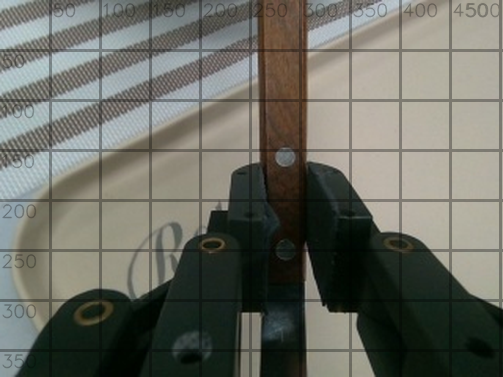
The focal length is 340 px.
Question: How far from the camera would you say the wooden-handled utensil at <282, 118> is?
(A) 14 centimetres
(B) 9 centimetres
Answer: B

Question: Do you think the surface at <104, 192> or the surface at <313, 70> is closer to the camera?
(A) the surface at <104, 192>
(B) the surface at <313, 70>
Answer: A

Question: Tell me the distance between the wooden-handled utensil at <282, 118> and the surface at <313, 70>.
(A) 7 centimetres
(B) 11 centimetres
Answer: B

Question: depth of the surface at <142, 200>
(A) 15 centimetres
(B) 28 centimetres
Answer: A

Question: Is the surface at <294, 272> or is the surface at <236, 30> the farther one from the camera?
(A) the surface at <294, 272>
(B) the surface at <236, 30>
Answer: B

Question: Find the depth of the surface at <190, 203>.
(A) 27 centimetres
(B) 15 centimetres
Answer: B

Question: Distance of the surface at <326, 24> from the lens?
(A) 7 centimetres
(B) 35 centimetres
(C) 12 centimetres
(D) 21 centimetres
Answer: D

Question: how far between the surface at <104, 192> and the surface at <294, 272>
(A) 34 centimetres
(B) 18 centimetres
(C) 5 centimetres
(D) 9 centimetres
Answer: D

